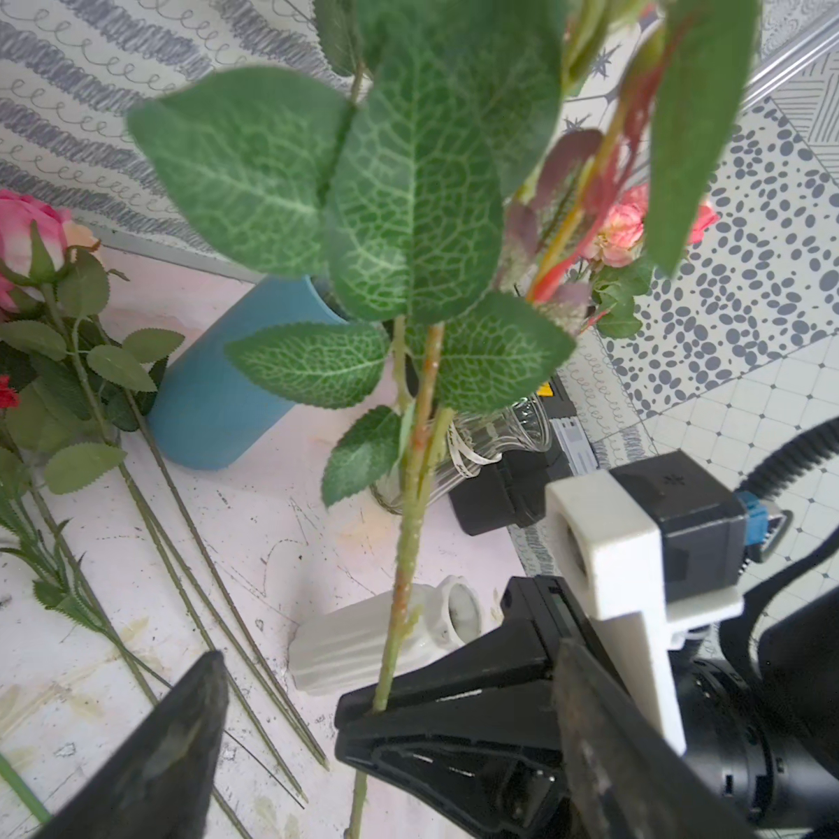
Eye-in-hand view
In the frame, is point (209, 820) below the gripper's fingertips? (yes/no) Yes.
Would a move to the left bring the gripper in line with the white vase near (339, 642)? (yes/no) Yes.
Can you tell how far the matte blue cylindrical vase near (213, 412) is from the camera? ~0.369m.
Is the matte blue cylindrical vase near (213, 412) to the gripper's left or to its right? Left.
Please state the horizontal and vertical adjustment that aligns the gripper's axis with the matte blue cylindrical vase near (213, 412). Left by 0.140m and down by 0.081m.
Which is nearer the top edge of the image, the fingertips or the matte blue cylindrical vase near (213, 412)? The matte blue cylindrical vase near (213, 412).
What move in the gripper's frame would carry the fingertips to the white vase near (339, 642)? Left by 0.043m, down by 0.243m and forward by 0.198m.
